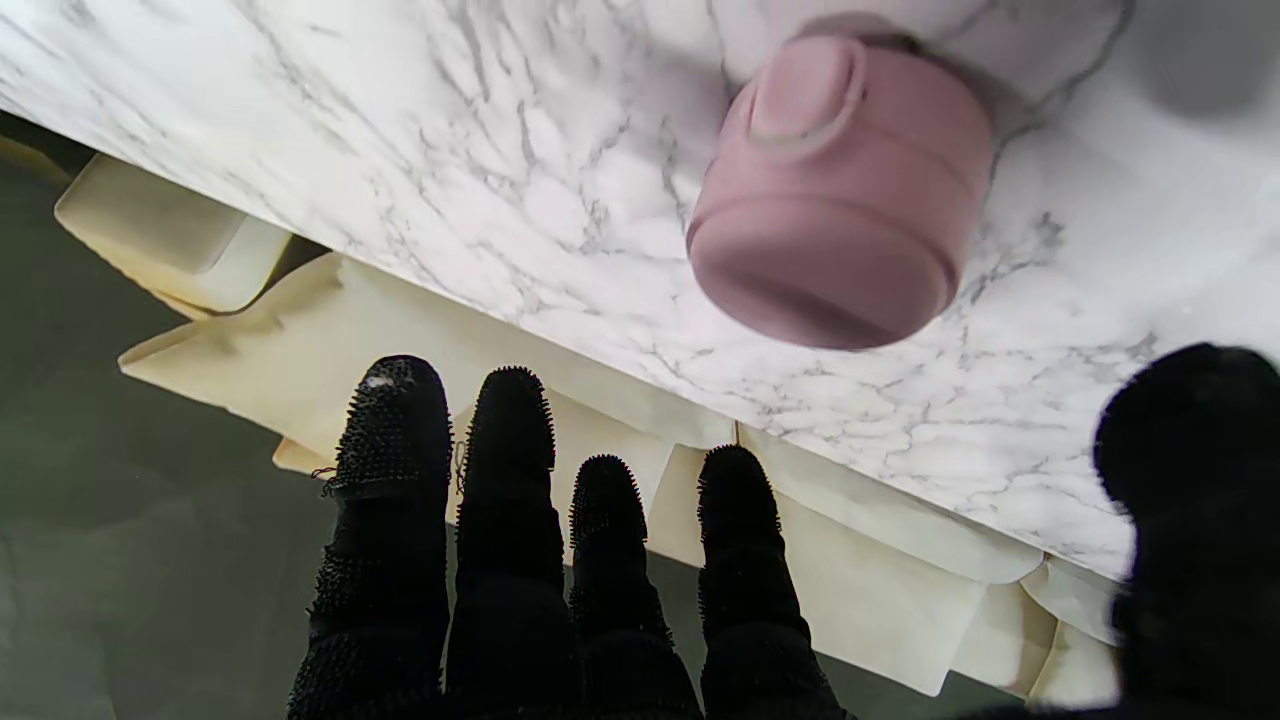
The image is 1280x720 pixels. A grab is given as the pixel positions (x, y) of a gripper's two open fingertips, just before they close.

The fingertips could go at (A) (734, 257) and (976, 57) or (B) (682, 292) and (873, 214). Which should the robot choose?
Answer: A

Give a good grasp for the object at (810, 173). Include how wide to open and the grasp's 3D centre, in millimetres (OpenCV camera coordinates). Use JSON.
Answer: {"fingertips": [[669, 166], [1027, 233]], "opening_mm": 83, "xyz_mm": [50, -41, 130]}

